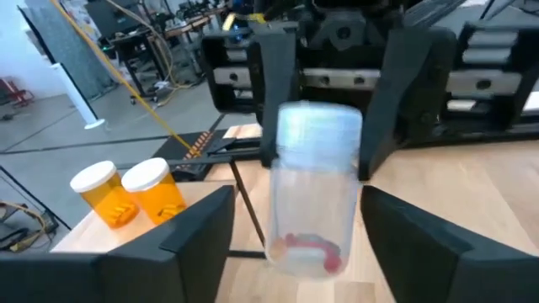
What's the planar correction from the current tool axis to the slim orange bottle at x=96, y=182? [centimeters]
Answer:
In the gripper frame, pointing the fingers straight at the slim orange bottle at x=96, y=182 calls for a shift of 19.1 cm left and 6.7 cm down.
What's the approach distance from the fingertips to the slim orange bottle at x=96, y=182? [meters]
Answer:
0.155 m along the approach axis.
